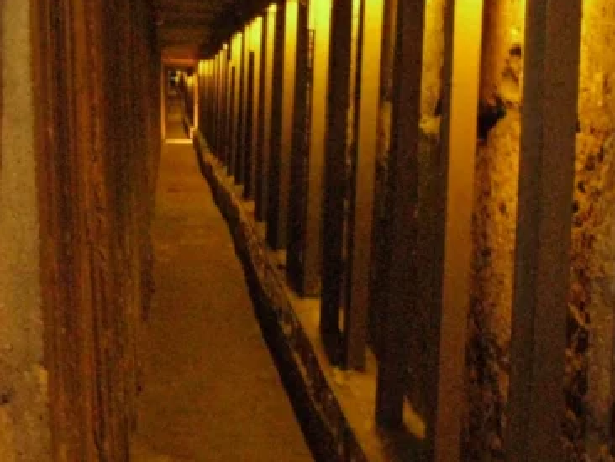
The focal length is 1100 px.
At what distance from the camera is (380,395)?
15.7ft

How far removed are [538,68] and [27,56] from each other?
1.39 m

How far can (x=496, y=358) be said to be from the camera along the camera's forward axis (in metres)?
4.06

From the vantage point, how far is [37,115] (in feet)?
7.43

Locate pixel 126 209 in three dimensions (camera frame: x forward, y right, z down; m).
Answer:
(5.41, -0.88, -0.11)

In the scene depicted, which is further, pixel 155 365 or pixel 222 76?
pixel 222 76

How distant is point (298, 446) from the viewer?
6186 mm

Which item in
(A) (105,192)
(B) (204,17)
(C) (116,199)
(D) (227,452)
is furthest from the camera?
(B) (204,17)

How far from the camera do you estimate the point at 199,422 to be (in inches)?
256

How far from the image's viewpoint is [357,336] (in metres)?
5.65

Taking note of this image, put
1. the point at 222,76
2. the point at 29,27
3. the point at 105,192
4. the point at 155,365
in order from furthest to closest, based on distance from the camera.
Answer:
the point at 222,76
the point at 155,365
the point at 105,192
the point at 29,27

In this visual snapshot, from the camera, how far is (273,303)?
322 inches

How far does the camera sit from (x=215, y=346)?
8.11 meters

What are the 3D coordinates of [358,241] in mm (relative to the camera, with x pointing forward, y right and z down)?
(5542, 258, 51)

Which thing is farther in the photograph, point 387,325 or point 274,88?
point 274,88

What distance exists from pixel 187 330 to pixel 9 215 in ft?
20.6

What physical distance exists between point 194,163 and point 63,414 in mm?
20287

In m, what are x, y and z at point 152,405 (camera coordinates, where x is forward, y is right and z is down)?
(6.73, -0.94, 1.06)

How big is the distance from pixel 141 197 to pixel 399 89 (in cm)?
433

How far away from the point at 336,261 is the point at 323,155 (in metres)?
1.35

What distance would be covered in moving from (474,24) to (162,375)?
4.28 meters

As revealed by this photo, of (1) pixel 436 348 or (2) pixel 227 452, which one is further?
(2) pixel 227 452

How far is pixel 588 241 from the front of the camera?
10.4 feet
